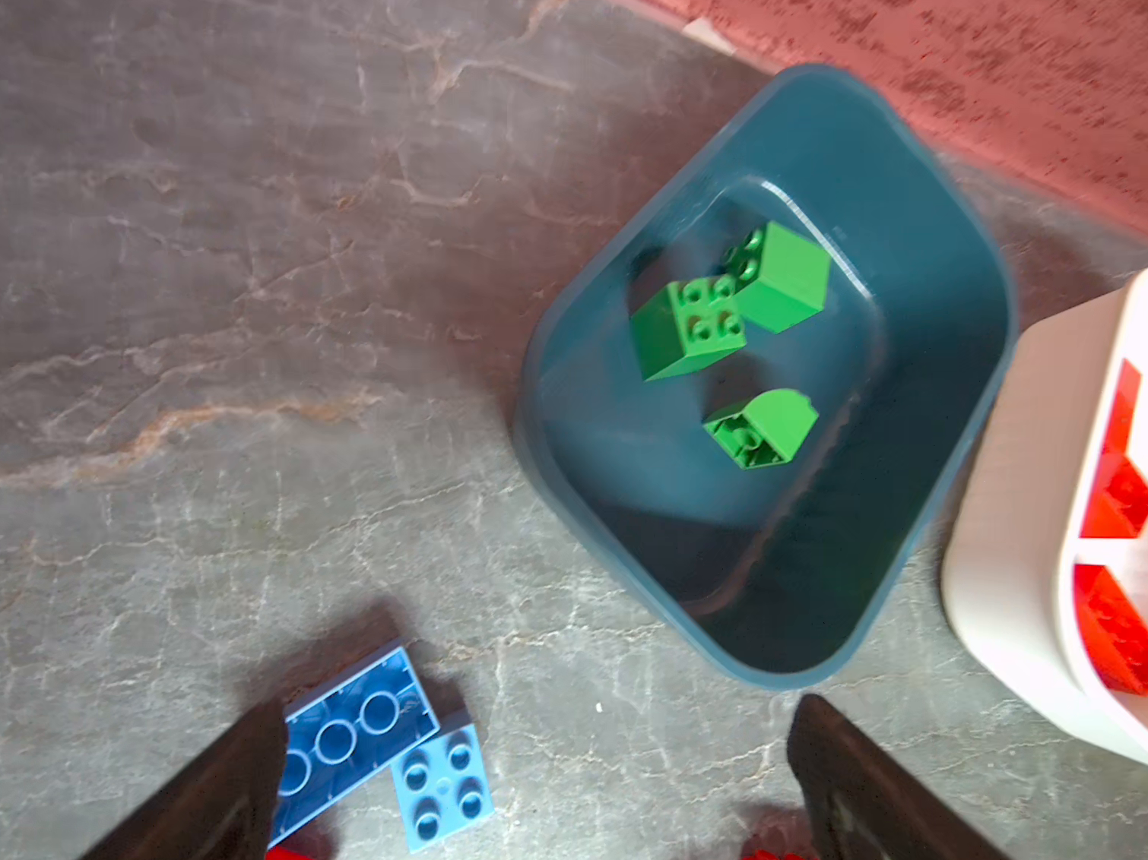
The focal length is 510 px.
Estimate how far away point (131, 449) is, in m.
0.192
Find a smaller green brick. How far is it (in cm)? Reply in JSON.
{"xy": [688, 329], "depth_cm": 22.0}
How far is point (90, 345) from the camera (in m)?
0.194
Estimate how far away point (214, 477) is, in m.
0.198
